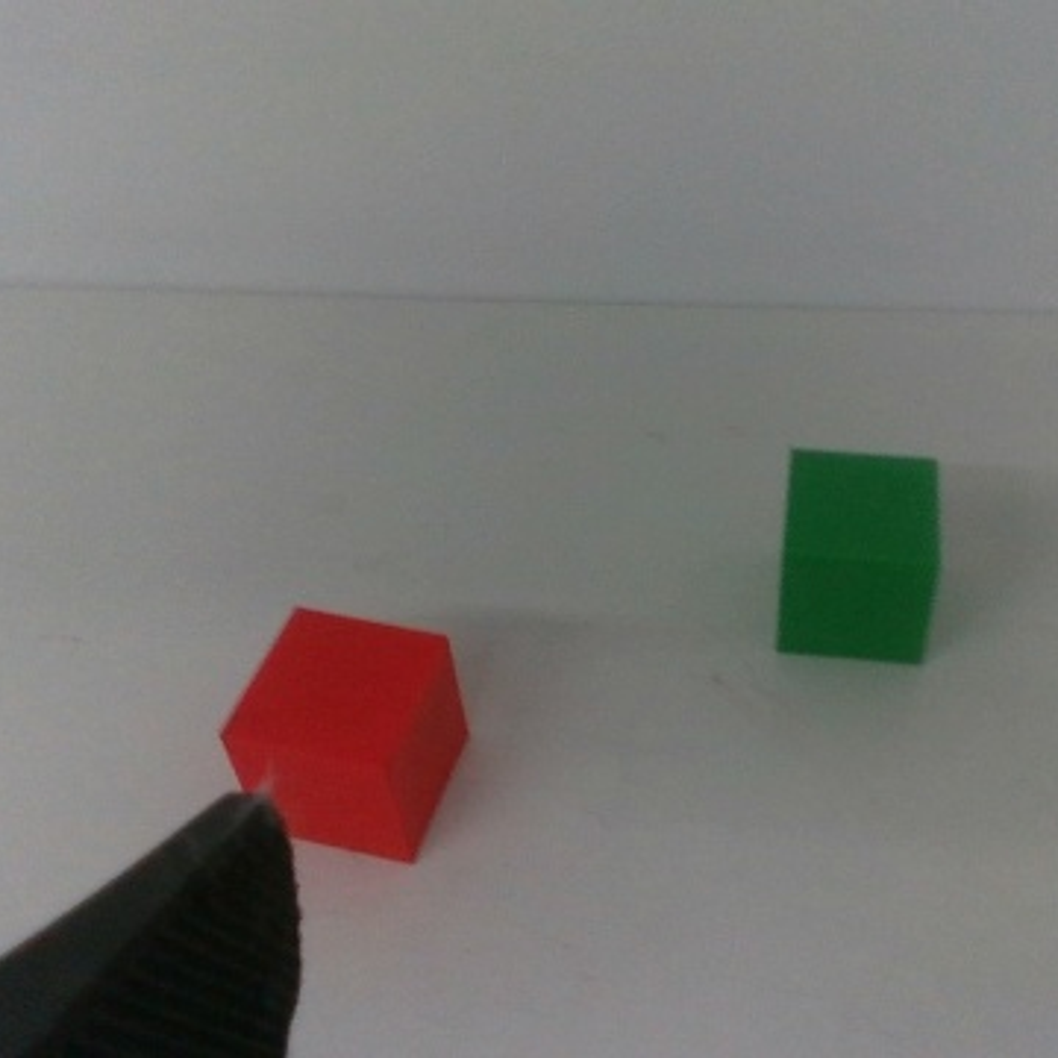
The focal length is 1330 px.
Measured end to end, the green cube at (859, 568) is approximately 0.068 meters.
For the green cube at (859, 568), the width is 0.048 meters.
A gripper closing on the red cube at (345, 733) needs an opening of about 0.068 meters.
